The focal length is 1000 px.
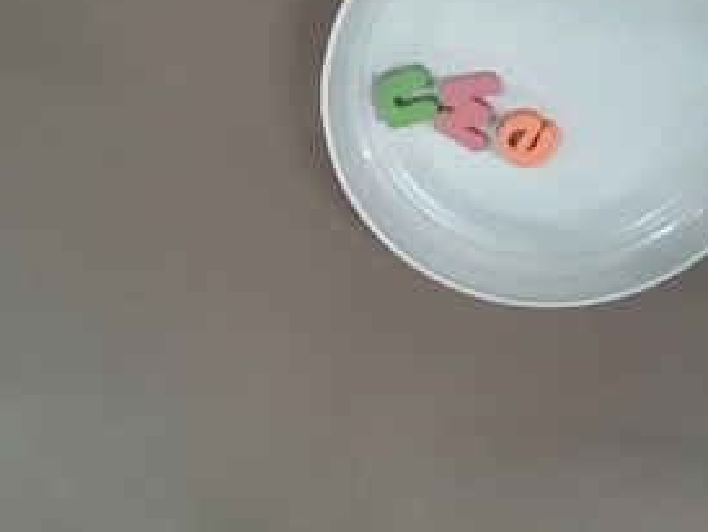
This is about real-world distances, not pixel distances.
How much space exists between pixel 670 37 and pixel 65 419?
0.37m

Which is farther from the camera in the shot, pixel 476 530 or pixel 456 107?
pixel 476 530

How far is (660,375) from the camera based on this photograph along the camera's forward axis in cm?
50.5

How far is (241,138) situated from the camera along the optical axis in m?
0.46

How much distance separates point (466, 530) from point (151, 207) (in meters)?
0.26

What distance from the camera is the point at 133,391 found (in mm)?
549

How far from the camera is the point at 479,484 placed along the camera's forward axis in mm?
559

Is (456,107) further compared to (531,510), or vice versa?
(531,510)

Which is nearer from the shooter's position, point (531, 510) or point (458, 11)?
point (458, 11)

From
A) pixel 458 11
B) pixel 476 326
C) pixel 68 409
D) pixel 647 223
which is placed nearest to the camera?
pixel 458 11

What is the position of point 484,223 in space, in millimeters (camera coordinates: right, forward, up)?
(62, 465, 20)

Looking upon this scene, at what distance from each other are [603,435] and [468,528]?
10.3 centimetres

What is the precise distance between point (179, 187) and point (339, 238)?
7.8 cm

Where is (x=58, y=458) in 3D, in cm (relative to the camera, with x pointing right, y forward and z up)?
(-16.3, 58.2, -10.7)

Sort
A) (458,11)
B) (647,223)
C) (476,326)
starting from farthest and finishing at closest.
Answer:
(476,326), (647,223), (458,11)

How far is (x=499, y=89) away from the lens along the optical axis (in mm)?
428

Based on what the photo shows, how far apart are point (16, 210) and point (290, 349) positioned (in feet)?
0.48

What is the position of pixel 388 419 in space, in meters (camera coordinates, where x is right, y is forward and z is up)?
(0.020, 0.540, -0.082)

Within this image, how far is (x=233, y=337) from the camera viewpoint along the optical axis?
0.52 metres

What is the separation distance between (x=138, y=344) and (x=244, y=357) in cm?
5.4

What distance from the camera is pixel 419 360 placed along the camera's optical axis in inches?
20.38

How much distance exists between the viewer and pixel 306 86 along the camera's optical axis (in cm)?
44.4

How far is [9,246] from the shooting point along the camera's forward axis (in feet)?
1.67
